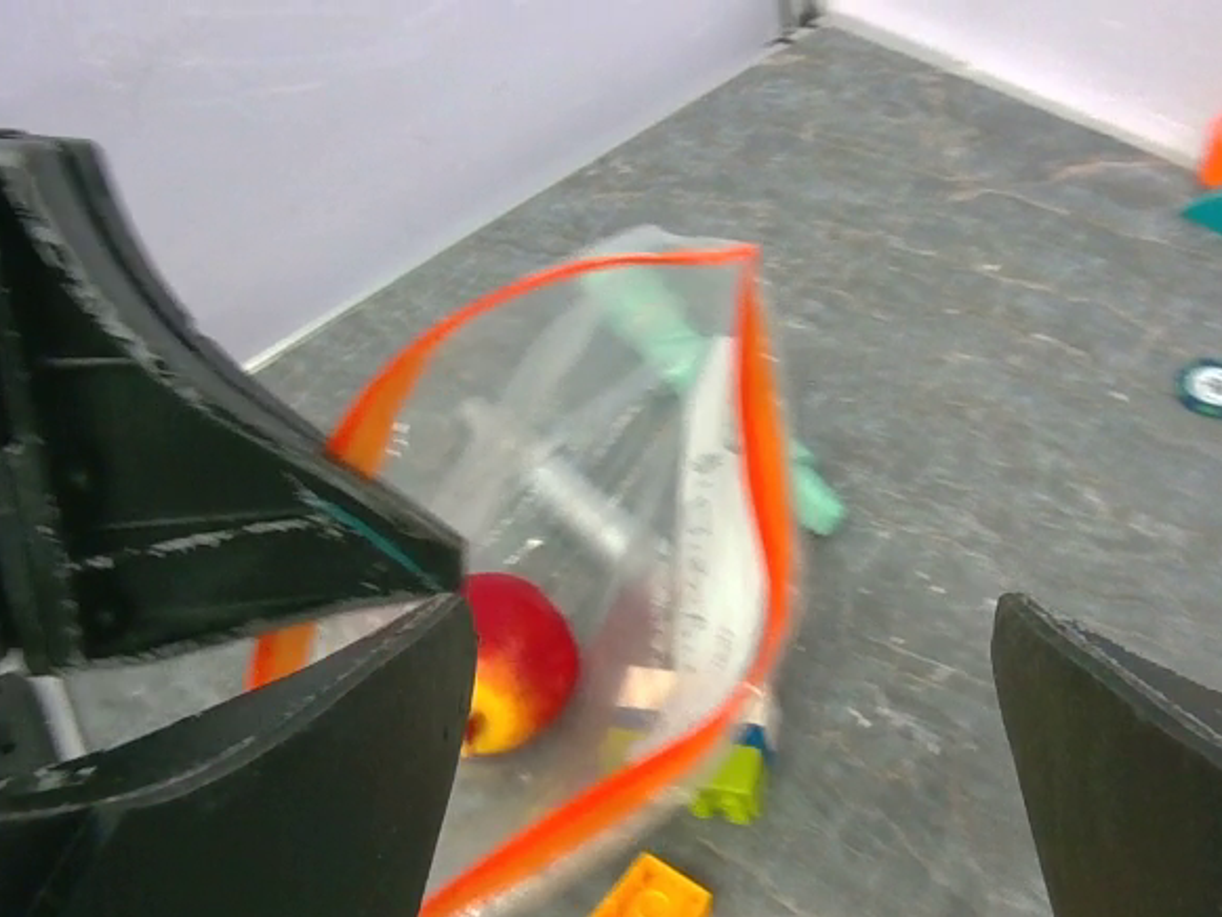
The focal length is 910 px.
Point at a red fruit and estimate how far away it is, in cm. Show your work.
Position in the image: (518, 657)
Edge pixels: (522, 746), (524, 582)
Size in pixels = sqrt((524 - 522)^2 + (746 - 582)^2) = 164 px
Physical size ≈ 6.7 cm
Depth = focal length * physical size / size in pixels = 910 * 6.7 / 164 = 37.2 cm
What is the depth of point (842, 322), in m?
0.544
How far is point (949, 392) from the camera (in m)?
0.499
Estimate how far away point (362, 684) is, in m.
0.104
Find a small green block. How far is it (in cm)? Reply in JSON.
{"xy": [735, 781], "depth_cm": 36.0}
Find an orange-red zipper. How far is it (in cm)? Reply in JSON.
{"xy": [762, 474], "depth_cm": 22.7}
